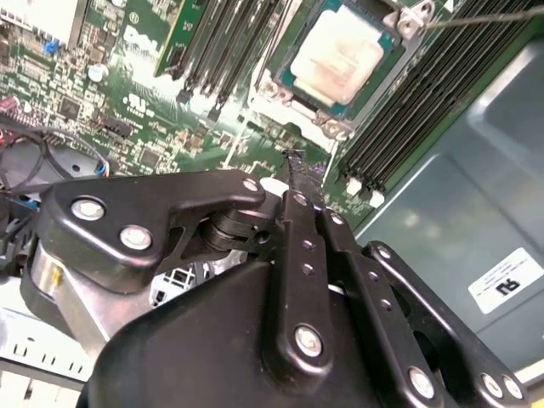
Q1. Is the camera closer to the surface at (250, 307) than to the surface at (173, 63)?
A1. Yes.

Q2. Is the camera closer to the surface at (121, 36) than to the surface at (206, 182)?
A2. No.

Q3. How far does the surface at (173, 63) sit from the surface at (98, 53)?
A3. Going straight from the surface at (98, 53) to the surface at (173, 63) covers 0.050 metres.

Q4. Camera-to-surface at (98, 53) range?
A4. The surface at (98, 53) is at a depth of 0.197 metres.

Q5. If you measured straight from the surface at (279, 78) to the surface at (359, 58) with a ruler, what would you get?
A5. distance from the surface at (279, 78) to the surface at (359, 58) is roughly 0.048 metres

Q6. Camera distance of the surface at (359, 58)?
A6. From where the picture was taken, the surface at (359, 58) is about 0.192 metres away.

